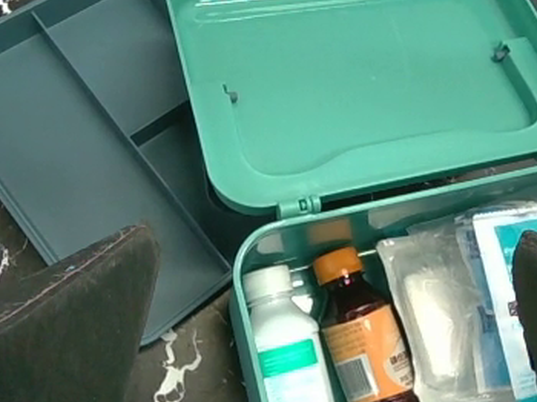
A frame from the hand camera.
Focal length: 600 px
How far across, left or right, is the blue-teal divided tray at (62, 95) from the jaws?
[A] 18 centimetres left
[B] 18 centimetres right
[A]
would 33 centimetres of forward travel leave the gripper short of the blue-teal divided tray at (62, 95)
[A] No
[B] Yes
[A]
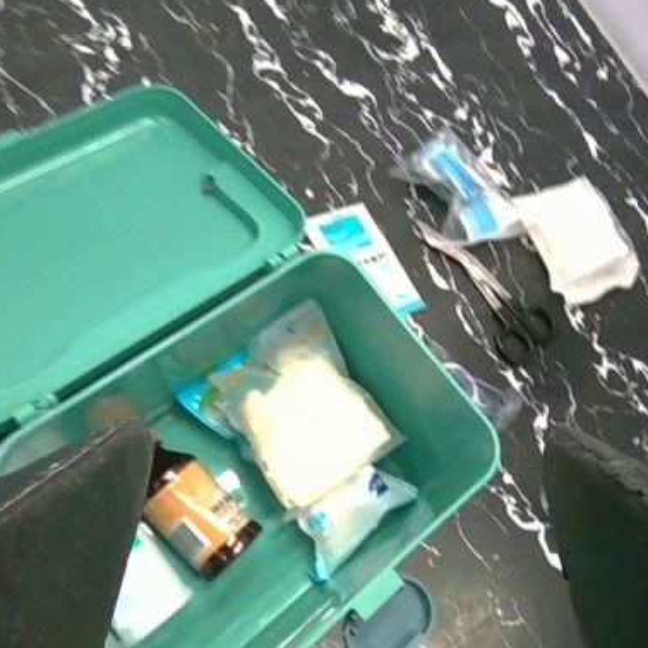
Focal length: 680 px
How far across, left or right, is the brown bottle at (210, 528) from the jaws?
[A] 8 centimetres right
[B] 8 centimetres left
[B]
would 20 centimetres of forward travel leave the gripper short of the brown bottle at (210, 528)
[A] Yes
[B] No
[B]
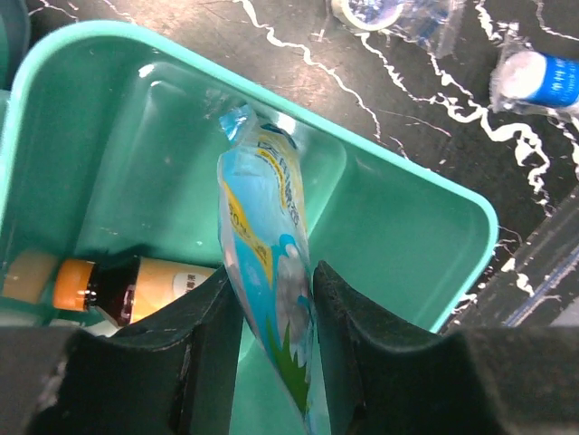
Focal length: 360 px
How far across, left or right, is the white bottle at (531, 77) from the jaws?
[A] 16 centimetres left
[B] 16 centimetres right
[B]
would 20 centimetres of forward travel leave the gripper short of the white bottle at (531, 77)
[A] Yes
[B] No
[B]
